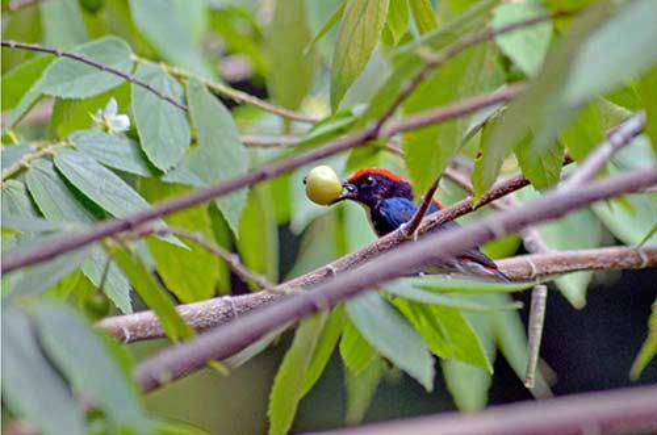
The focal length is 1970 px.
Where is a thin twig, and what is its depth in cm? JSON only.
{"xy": [238, 95], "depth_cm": 81.7}
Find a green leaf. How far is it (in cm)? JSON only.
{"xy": [217, 149], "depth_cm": 78.4}
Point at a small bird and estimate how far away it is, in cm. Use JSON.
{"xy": [401, 210], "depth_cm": 101.3}
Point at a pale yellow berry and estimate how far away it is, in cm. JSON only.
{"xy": [322, 185], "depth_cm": 71.6}
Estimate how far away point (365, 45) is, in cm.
62.8
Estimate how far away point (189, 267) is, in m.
0.79
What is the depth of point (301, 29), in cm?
93.3
